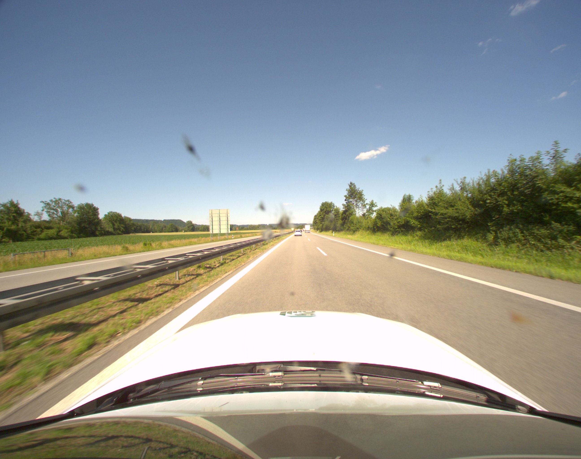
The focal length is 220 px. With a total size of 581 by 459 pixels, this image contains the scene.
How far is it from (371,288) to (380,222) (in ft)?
91.9

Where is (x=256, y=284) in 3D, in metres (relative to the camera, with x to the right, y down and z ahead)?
(-1.08, 1.56, 6.14)

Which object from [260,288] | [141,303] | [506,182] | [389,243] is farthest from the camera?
[389,243]

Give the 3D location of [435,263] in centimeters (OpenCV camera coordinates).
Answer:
(621, 154, 957)

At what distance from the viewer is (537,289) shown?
17.9 ft

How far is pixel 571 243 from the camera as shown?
888cm

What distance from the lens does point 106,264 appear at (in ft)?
41.4

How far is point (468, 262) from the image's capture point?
32.3 ft

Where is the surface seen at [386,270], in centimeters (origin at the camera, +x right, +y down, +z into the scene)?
(343, 155, 814)

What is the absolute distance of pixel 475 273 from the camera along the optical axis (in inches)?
289

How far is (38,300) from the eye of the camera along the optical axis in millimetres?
2820

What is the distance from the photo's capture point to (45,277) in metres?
8.91

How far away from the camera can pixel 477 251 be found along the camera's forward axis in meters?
12.5

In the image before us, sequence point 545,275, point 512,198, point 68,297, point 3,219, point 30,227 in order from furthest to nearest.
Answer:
point 30,227, point 3,219, point 512,198, point 545,275, point 68,297

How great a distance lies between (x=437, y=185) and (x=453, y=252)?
9139 mm

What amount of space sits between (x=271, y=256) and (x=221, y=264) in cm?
360

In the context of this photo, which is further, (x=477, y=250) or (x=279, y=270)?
(x=477, y=250)

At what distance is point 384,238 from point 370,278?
2329 cm

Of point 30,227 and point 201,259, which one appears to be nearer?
point 201,259

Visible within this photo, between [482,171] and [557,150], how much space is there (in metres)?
4.03

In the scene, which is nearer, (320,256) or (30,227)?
(320,256)

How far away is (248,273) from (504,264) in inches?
385

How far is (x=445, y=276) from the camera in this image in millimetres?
6875
